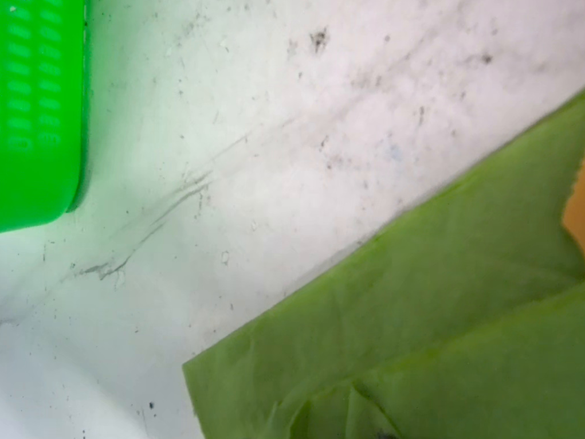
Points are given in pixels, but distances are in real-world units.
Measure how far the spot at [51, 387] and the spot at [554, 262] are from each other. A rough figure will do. In the real scene, the spot at [51, 387] and the spot at [554, 262] are separated by 273 mm, point to point.
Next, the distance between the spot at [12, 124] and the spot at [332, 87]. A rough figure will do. As the crow flies, the spot at [12, 124] to the spot at [332, 87] is 144 mm.
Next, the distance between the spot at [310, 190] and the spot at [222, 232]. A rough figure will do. The Euclidean distance from the spot at [310, 190] to the spot at [222, 232] measures 41 mm.
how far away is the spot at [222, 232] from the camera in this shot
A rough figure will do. The photo places the spot at [222, 232] at a depth of 137 mm.
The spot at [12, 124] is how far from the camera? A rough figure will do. The depth of the spot at [12, 124] is 172 mm.
